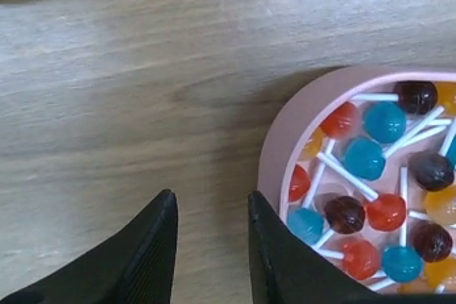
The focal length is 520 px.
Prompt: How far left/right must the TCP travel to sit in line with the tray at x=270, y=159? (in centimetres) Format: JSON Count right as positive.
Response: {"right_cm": 2.0}

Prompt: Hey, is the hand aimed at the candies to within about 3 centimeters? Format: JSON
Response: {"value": false}

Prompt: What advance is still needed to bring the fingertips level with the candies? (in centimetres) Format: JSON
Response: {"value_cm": 3.6}

